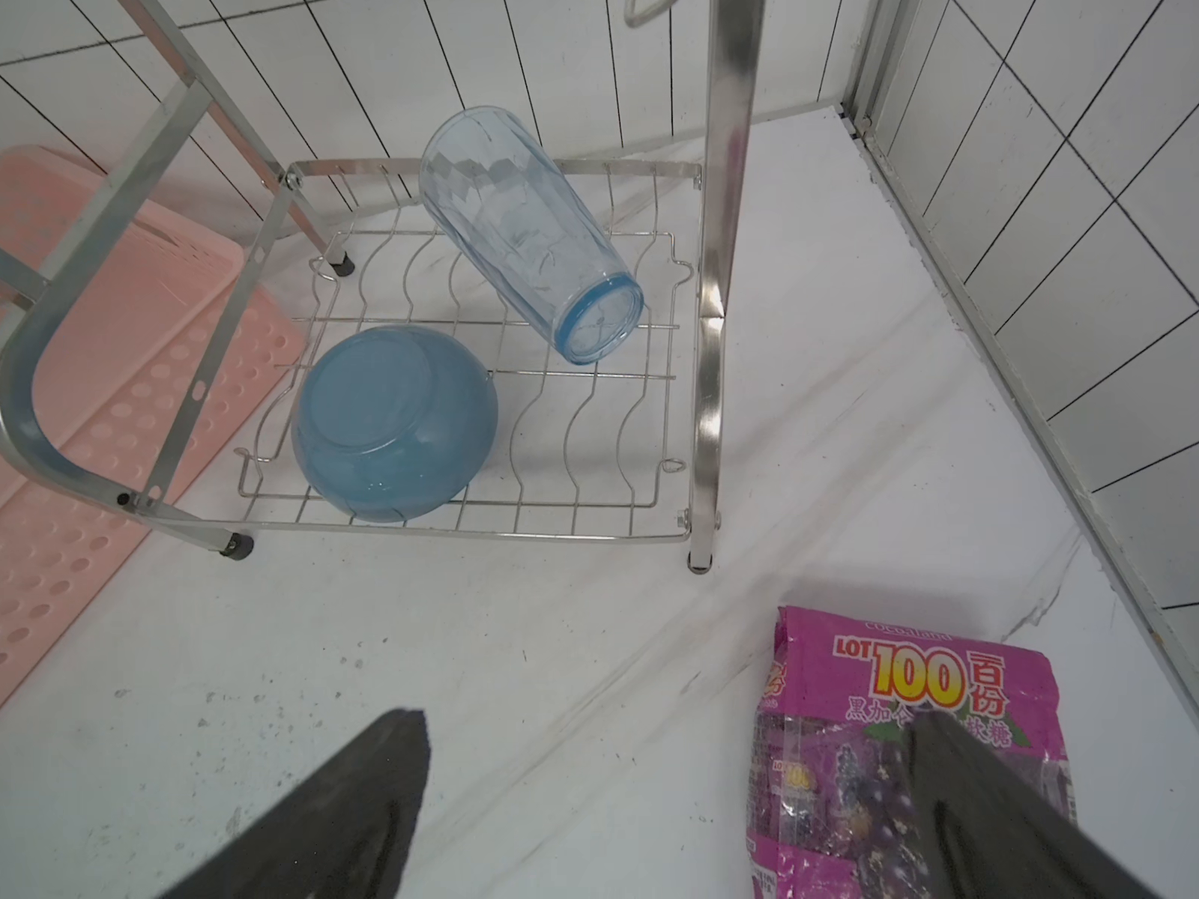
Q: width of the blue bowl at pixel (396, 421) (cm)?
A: 10.3 centimeters wide.
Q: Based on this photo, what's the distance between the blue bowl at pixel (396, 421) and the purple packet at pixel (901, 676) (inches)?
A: That's roughly 11.1 inches.
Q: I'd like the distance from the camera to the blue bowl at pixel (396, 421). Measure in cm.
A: About 26.5 centimeters from the camera.
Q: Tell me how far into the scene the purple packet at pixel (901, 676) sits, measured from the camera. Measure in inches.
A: Roughly 9.6 inches from the viewpoint.
